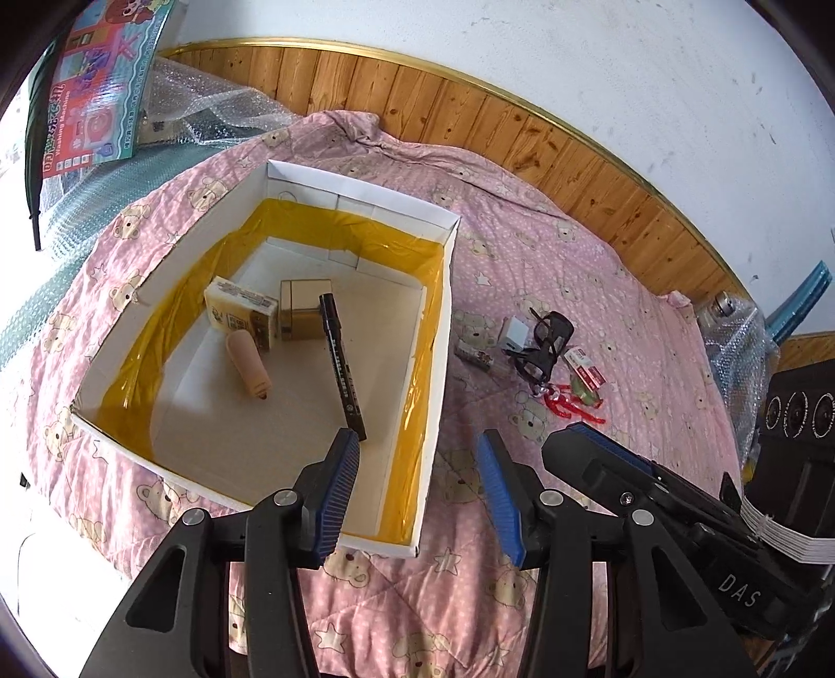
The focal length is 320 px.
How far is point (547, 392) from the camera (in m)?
0.377
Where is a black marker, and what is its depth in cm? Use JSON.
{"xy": [332, 326], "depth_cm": 27.7}
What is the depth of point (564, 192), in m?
0.589
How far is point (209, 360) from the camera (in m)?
0.270
